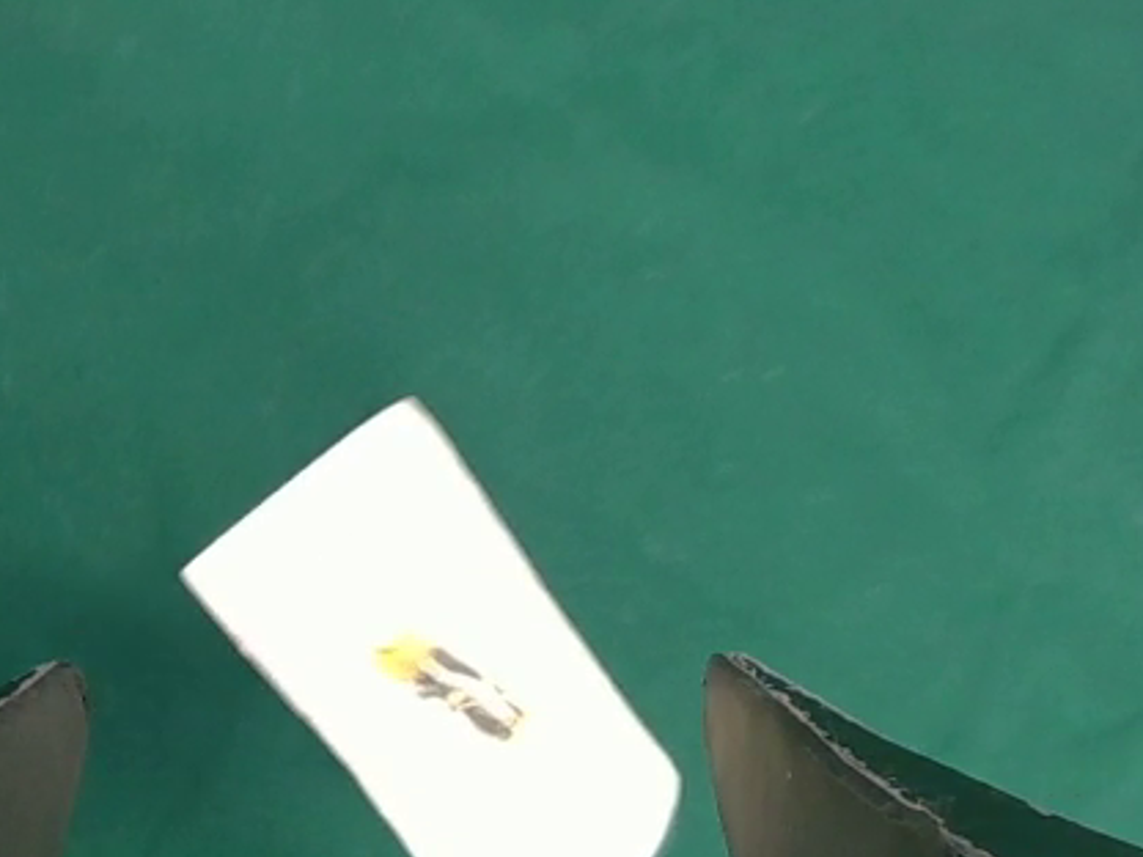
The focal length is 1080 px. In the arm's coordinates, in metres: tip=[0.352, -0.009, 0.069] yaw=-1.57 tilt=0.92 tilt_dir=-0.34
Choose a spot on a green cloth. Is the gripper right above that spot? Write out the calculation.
Green cloth: pixel (817, 204)
Where the gripper would land: (285, 634)
Gap right in the picture: about 0.131 m
Gap up in the picture: about 0.097 m
Picture right, in the arm's axes = (cos(yaw), sin(yaw)) = (cos(-1.57), sin(-1.57)) = (0.001, -1.000)
Picture up, in the arm's axes = (-sin(yaw), cos(yaw)) = (1.000, 0.001)
Move = gap right * picture right + gap up * picture up = 0.131 * (0.001, -1.000) + 0.097 * (1.000, 0.001) = (0.097, -0.131) m
New position = tip + move = (0.352, -0.009) + (0.097, -0.131) = (0.449, -0.140) m
Distance to move = sqrt(0.097^2 + (-0.131)^2) = 0.163 m
Lined up (within 0.02 m)? 0.163 >= 0.02, so no
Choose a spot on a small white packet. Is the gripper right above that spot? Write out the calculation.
Small white packet: pixel (372, 589)
Where the gripper would land: (285, 634)
Gap right in the picture: about 0.017 m
Gap up in the picture: about 0.008 m
Picture right, in the arm's axes = (cos(yaw), sin(yaw)) = (cos(-1.57), sin(-1.57)) = (0.001, -1.000)
Picture up, in the arm's axes = (-sin(yaw), cos(yaw)) = (1.000, 0.001)
Move = gap right * picture right + gap up * picture up = 0.017 * (0.001, -1.000) + 0.008 * (1.000, 0.001) = (0.008, -0.017) m
New position = tip + move = (0.352, -0.009) + (0.008, -0.017) = (0.360, -0.026) m
Distance to move = sqrt(0.008^2 + (-0.017)^2) = 0.019 m
Lined up (within 0.02 m)? 0.019 < 0.02, so yes
